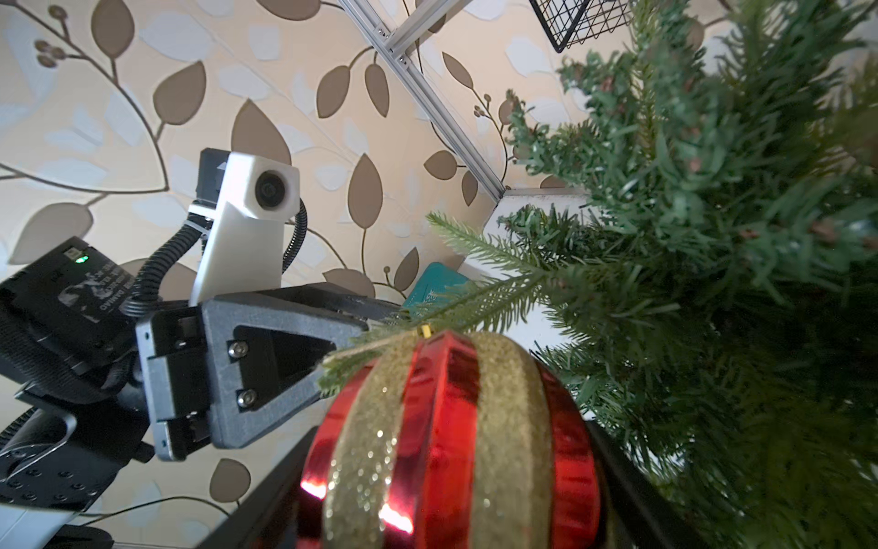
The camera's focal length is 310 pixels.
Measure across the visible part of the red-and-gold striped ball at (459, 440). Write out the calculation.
True size ≈ 6.2 cm
Edges: (314, 440), (588, 440)
Apparent size = 588 − 314 = 274 px
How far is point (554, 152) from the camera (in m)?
0.13
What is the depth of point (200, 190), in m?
0.18
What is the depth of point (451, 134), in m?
0.77
